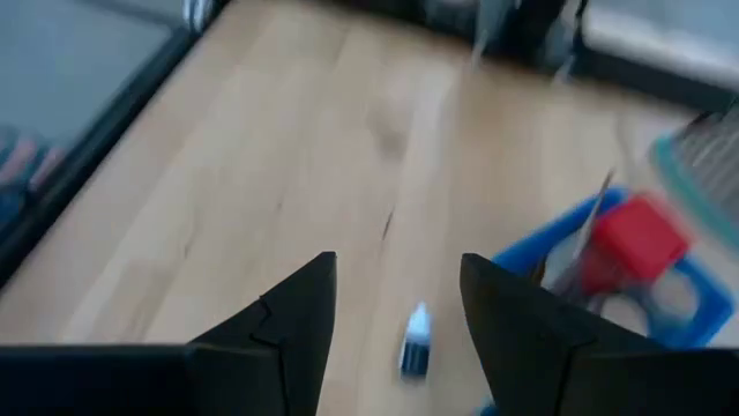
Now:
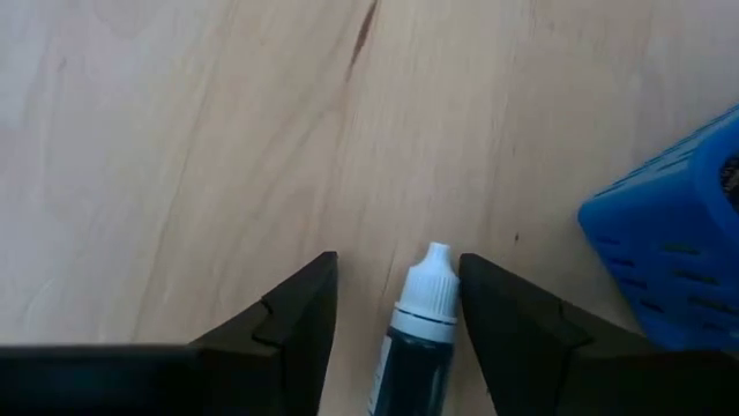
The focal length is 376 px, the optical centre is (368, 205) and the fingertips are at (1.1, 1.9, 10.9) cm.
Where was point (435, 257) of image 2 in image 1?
[421, 307]
